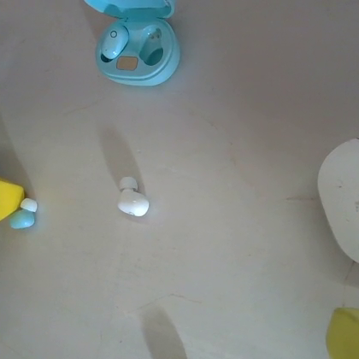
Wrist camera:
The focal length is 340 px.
The sideways and vertical offset from the gripper's axis to the open light-blue oval case located at <167, 60> is 0.00 meters right and 0.06 meters up.
The Euclidean distance from the gripper fingertips to the light-blue earbud located at <20, 219> is 0.19 meters.
